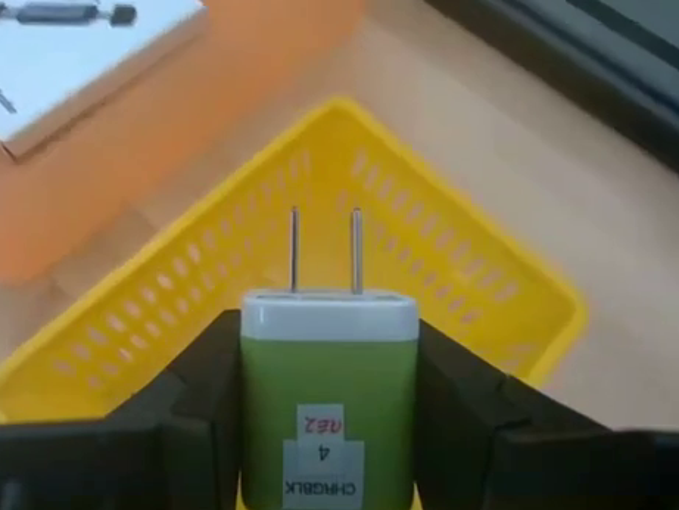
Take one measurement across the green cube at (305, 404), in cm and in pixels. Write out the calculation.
Actual size ≈ 3.0 cm
Endpoints: (243, 404), (414, 404)
Size in pixels = 414 - 243 = 171 px
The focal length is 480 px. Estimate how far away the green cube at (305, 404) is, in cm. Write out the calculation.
Distance = focal length · actual size / size in pixels = 480 · 3.0 / 171 = 8.4 cm
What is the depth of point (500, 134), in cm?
24.5
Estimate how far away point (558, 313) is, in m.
0.153
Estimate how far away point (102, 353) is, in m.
0.169
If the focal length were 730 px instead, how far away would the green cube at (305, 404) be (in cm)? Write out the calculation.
Distance = focal length · actual size / size in pixels = 730 · 3.0 / 171 = 12.8 cm
